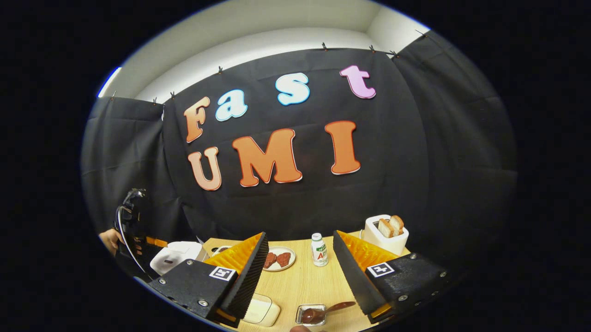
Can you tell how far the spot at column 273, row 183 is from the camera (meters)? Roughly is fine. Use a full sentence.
The spot at column 273, row 183 is at a depth of 0.83 m.
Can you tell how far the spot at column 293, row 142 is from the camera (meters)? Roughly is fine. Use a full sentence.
The spot at column 293, row 142 is at a depth of 0.79 m.
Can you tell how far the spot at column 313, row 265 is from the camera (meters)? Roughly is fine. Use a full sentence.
The spot at column 313, row 265 is at a depth of 0.52 m.
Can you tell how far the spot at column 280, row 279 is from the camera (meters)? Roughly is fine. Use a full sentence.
The spot at column 280, row 279 is at a depth of 0.44 m.
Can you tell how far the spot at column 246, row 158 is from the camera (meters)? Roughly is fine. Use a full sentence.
The spot at column 246, row 158 is at a depth of 0.82 m.
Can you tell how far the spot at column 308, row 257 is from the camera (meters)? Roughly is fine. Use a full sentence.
The spot at column 308, row 257 is at a depth of 0.59 m.
